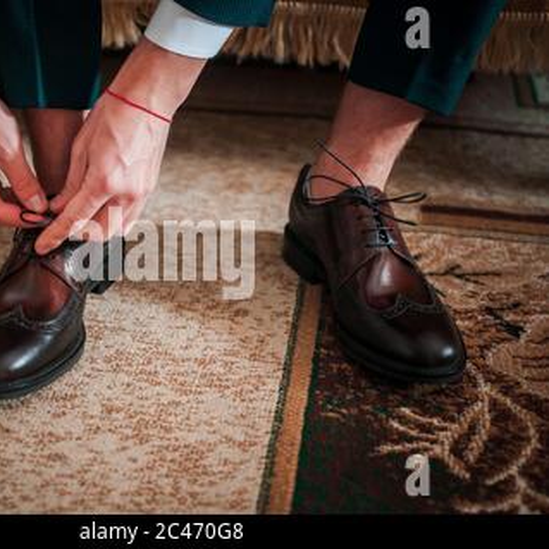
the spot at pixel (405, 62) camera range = 109.8 cm
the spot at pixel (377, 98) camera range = 113.8 cm
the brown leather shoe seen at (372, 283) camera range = 108.6 cm
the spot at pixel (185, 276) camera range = 121.1 cm
